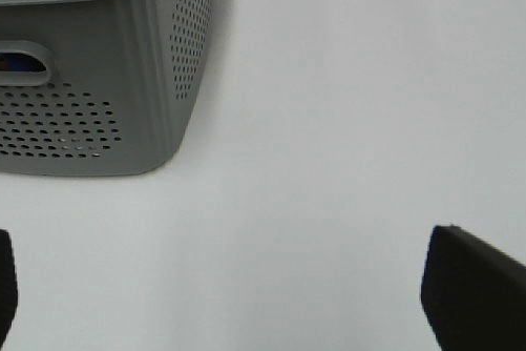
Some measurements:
<question>My fingers need to get to the grey perforated basket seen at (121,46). Left or right, up or down, forward or back, by how much each?</question>
<answer>2.2 in left; 0.3 in up; 8.1 in forward</answer>
